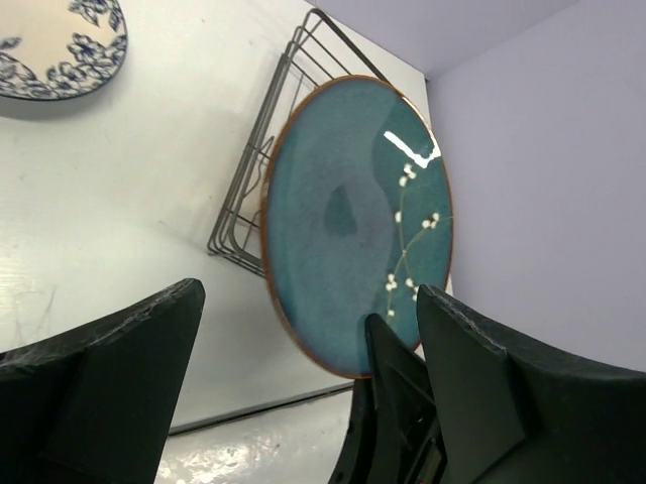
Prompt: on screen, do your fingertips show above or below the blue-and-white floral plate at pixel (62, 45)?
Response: In the shot, the fingertips are below the blue-and-white floral plate at pixel (62, 45).

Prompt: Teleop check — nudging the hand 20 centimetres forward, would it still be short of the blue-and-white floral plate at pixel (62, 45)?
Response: yes

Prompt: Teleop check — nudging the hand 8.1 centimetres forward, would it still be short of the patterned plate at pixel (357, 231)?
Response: yes

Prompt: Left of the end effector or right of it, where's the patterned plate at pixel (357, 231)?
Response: Right for the patterned plate at pixel (357, 231).

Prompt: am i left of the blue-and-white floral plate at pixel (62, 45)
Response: no

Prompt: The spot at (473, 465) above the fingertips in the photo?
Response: No.

